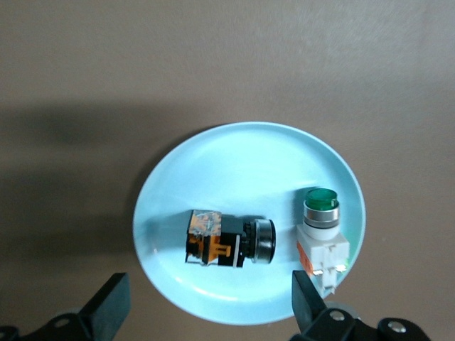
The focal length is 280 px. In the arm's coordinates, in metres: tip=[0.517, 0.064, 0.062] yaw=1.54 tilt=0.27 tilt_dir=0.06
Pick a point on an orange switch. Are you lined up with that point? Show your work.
Orange switch: at (229, 242)
Going straight down, the gripper lands at: (214, 242)
Error right in the picture ≈ 0.011 m
Error up in the picture ≈ -0.002 m
Picture right, in the arm's axes = (cos(yaw), sin(yaw)) = (cos(1.54), sin(1.54)) = (0.031, 1.000)
Picture up, in the arm's axes = (-sin(yaw), cos(yaw)) = (-1.000, 0.031)
Move = error right · picture right + error up · picture up = 0.011 · (0.031, 1.000) + (-0.002) · (-1.000, 0.031) = (0.002, 0.011) m
New position = tip + move = (0.517, 0.064) + (0.002, 0.011) = (0.519, 0.075) m
Length of the move = √(0.002² + 0.011²) = 0.011 m
Lined up (within 0.02 m)? 0.011 < 0.02, so yes
